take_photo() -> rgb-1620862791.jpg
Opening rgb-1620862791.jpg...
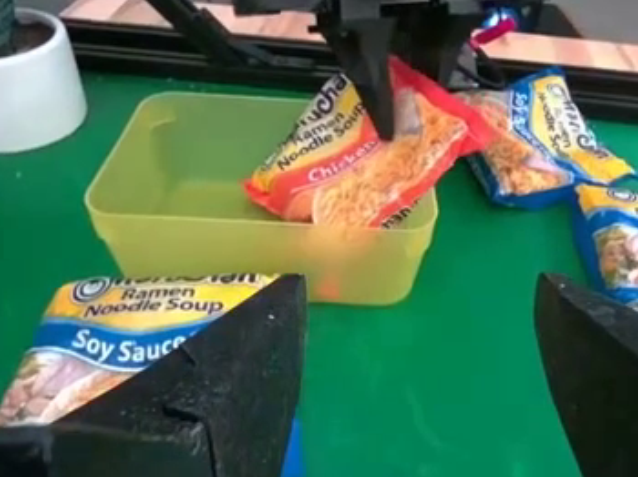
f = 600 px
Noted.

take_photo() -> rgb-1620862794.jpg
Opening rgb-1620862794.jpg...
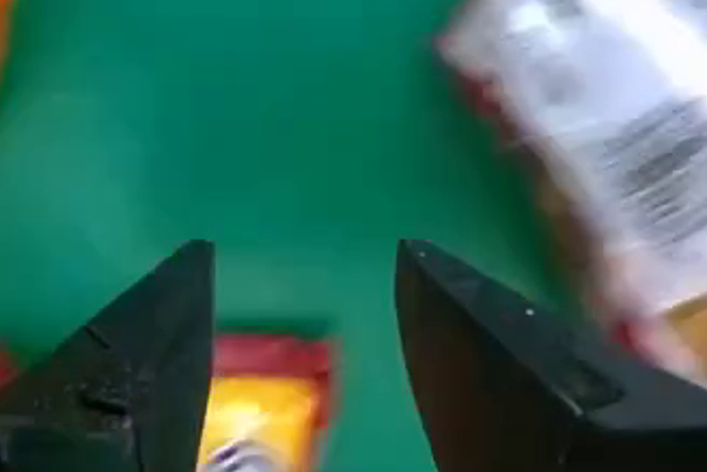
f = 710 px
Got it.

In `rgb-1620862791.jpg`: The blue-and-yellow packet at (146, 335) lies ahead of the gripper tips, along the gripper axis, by 0.14 metres.
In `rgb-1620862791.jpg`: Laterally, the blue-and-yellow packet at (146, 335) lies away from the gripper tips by 0.12 metres left.
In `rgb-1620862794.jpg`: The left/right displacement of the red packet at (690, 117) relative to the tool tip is 0.08 metres right.
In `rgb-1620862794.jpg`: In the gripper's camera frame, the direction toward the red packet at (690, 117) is up.
